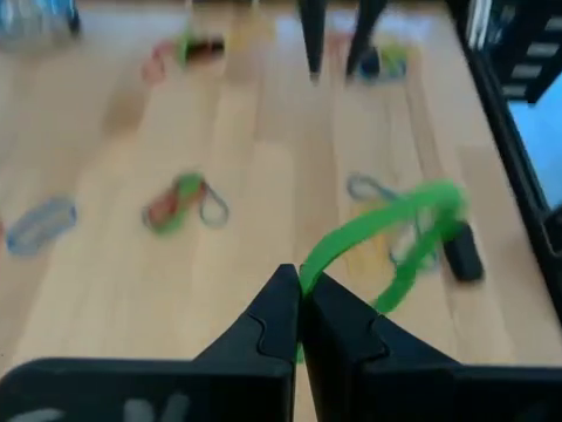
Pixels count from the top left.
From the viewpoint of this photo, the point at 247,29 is 56.2 centimeters away.
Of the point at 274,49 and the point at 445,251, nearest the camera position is the point at 445,251.
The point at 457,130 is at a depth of 47.2 centimeters.
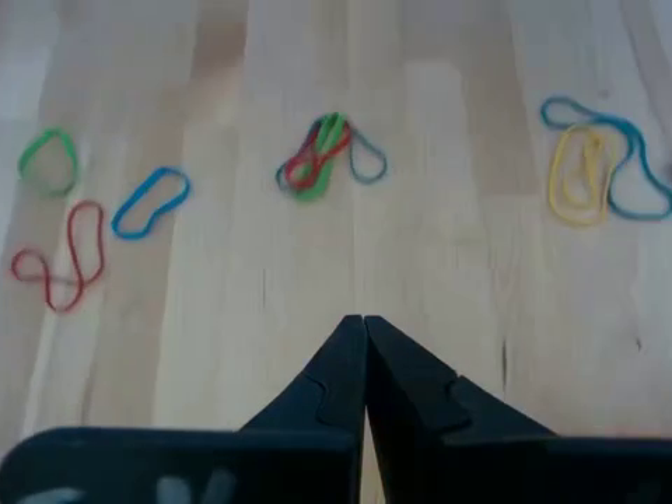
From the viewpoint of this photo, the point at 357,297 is 32.7 centimeters away.
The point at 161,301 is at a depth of 33.0 centimeters.
